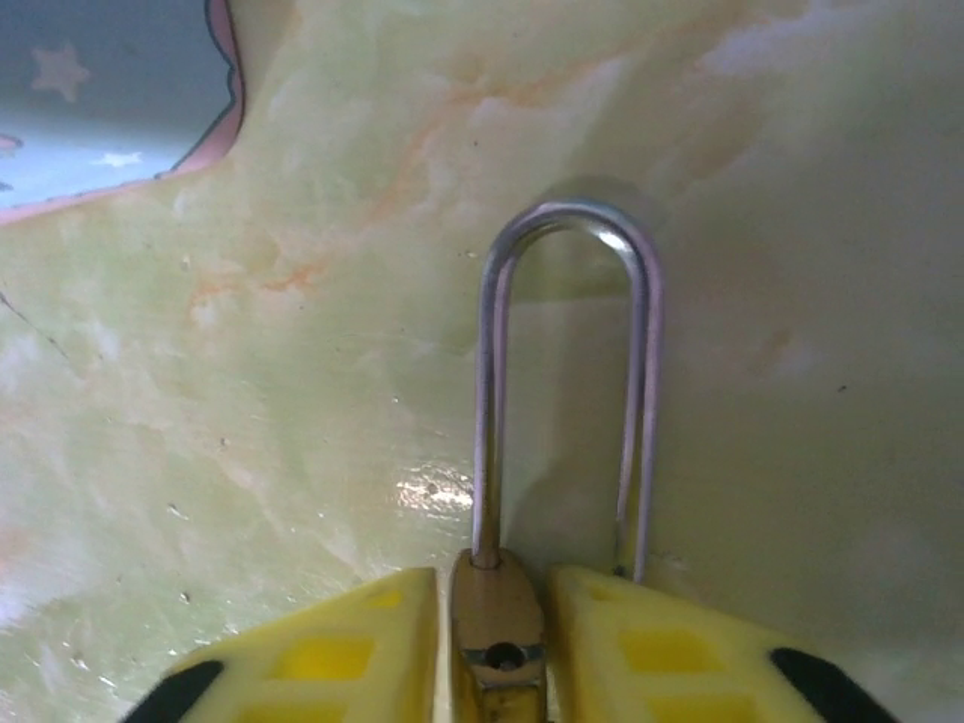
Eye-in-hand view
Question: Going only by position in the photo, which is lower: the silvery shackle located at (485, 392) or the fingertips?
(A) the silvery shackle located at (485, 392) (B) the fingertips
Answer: B

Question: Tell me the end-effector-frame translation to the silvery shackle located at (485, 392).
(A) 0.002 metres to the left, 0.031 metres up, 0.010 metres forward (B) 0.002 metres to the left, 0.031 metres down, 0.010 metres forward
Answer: A

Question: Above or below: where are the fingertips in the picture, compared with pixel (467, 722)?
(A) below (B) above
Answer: B

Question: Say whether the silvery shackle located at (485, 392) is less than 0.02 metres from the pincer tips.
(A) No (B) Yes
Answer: A

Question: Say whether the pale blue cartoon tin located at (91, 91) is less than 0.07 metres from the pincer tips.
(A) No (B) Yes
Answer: A

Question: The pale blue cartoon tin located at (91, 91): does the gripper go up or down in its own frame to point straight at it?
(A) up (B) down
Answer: A

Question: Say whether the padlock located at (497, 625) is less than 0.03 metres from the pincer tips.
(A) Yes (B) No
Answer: A

